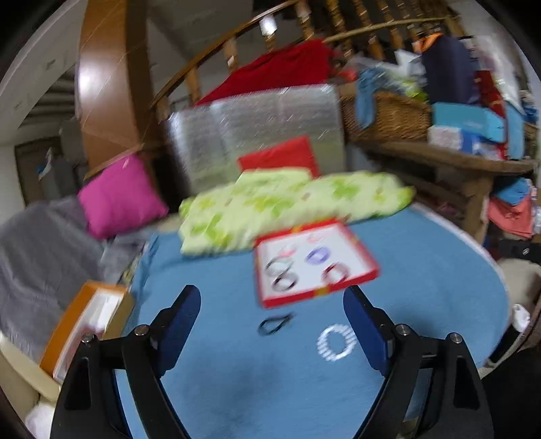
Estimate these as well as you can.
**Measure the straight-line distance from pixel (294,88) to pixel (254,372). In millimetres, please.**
1216 mm

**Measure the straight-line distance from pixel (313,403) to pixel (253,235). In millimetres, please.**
463 mm

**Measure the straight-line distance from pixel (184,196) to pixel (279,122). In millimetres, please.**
709 mm

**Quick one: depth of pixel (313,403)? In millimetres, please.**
227 mm

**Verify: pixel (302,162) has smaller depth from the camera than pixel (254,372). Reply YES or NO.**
NO

